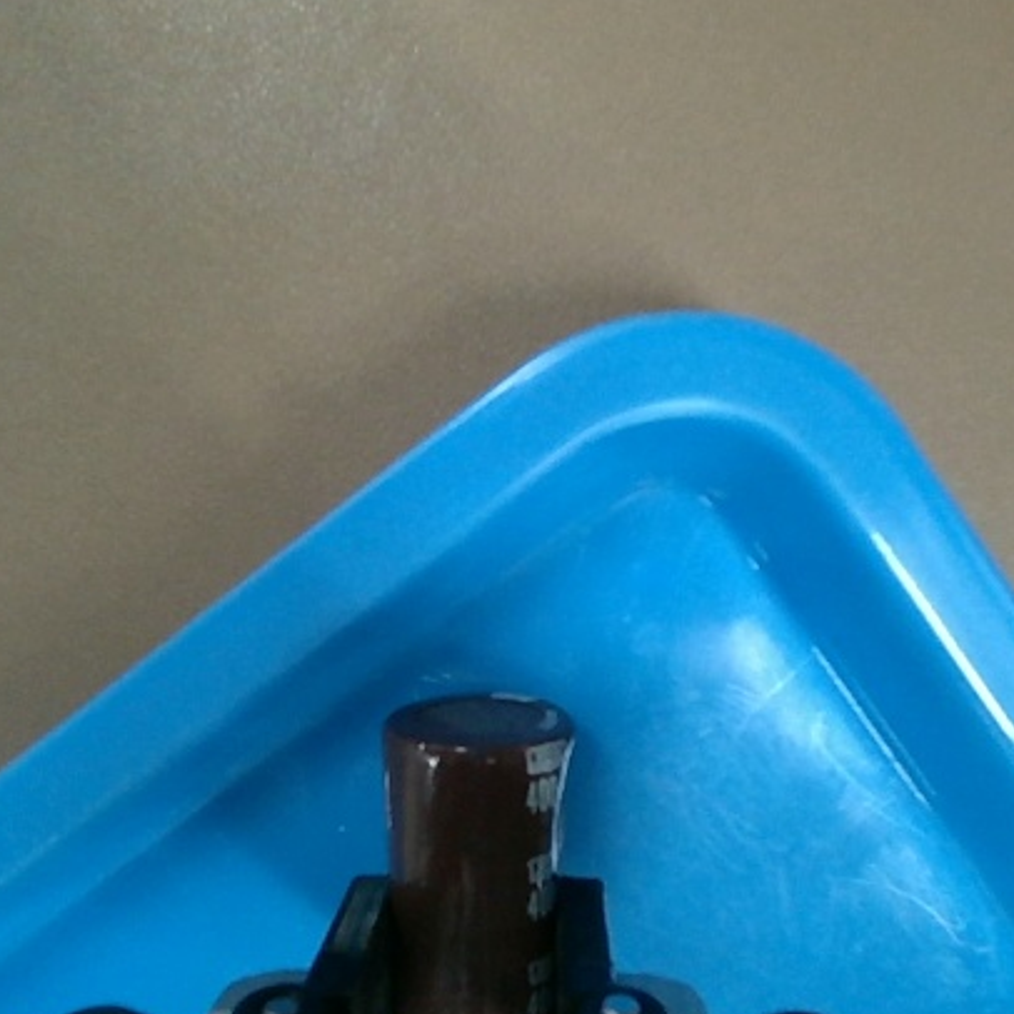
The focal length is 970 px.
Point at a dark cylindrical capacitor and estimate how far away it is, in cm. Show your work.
Pixel: (473, 760)
Opposite edges: (393, 911), (550, 911)
Apparent size = 550 − 393 = 157 px
True size ≈ 2.4 cm
Distance = focal length × true size ÷ apparent size = 970 × 2.4 ÷ 157 = 14.8 cm
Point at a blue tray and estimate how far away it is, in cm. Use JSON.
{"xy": [852, 805], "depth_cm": 16.6}
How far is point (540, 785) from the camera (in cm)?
14.2
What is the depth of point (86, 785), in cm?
13.2
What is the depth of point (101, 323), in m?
0.15
